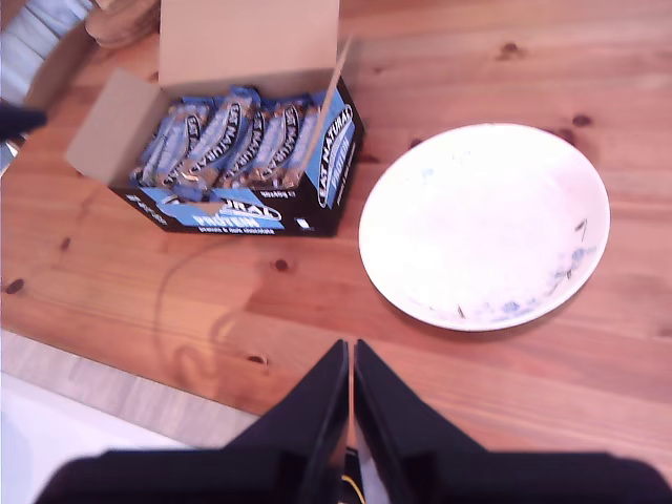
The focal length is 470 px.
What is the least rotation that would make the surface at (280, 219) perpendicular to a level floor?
2°
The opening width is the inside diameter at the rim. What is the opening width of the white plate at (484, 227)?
0.181m
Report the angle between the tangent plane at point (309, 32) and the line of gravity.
64°
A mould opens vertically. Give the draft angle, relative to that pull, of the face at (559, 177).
41°
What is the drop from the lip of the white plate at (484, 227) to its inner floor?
0.029m
